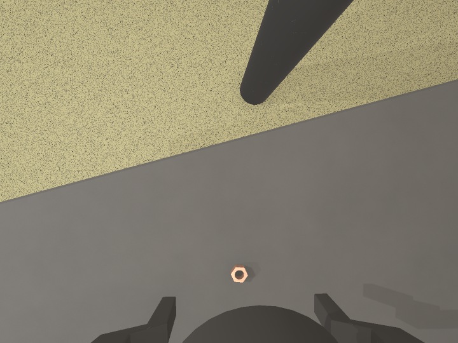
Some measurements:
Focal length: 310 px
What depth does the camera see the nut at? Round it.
27 centimetres

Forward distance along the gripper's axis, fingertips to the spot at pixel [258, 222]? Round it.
13 centimetres

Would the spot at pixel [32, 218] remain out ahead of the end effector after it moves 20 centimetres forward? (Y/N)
N

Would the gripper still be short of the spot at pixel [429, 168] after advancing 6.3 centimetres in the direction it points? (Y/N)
Y

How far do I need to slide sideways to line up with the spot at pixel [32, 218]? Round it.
Left by 17 centimetres

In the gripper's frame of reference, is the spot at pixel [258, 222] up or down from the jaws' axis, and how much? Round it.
Up by 1 centimetre

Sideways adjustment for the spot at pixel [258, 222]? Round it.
Right by 2 centimetres

